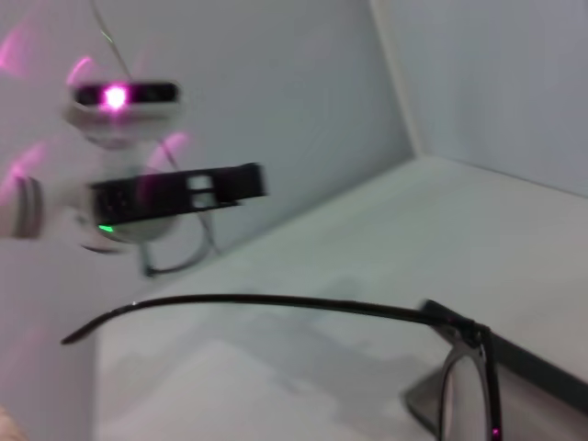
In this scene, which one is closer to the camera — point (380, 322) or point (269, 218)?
point (380, 322)

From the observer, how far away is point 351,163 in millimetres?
879

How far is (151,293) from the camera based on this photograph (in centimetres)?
81.6

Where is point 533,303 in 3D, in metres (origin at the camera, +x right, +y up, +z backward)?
(0.219, -0.077, -0.528)

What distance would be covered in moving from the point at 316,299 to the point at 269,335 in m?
0.07

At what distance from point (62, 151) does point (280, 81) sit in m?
0.31

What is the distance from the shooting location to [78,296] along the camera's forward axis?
2.548 ft

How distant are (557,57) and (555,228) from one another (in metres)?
0.19

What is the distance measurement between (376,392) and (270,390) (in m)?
0.11

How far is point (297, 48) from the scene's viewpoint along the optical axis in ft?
2.59

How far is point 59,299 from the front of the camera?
0.77m

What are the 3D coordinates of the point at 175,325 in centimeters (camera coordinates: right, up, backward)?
(-16.6, -13.8, -73.9)

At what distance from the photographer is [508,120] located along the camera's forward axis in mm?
685

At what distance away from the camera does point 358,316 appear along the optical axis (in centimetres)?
61.1

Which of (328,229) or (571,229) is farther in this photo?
(328,229)

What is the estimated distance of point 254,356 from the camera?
24.20 inches

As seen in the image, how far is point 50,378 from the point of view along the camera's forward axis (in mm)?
794

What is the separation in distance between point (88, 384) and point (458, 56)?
26.71 inches

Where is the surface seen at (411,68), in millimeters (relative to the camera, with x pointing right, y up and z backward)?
(156, 216, -787)

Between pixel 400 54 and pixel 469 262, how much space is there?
1.081 ft

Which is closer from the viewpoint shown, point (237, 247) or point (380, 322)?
point (380, 322)
